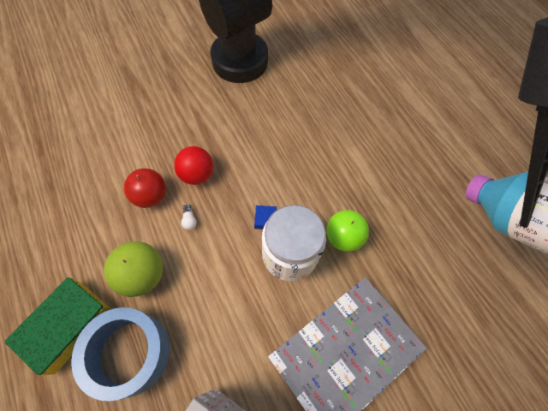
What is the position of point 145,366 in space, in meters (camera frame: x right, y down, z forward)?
(-0.155, 0.194, 0.426)

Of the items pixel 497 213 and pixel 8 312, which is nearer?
pixel 497 213

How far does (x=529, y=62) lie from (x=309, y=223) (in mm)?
277

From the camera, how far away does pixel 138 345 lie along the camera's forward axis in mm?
480

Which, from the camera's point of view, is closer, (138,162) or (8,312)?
(8,312)

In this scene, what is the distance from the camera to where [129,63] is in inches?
27.14

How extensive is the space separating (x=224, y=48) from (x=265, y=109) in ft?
0.424

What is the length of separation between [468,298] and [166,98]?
1.979 feet

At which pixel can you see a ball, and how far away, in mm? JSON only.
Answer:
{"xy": [193, 165], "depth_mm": 534}

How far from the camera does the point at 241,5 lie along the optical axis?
54.9 cm

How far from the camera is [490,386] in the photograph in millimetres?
471

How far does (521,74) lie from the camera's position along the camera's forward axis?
70.6cm

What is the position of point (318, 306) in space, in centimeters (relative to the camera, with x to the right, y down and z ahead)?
(6.4, 14.5, 50.7)

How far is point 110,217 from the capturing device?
1.823 feet

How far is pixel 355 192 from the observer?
23.08 inches

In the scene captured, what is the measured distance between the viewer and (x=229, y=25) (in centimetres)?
55.5

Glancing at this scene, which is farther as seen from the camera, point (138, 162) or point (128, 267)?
point (138, 162)

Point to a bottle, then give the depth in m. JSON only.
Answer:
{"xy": [509, 207], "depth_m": 0.331}

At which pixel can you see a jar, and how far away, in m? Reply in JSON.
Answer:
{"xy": [293, 242], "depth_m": 0.444}

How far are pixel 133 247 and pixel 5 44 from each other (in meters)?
0.557
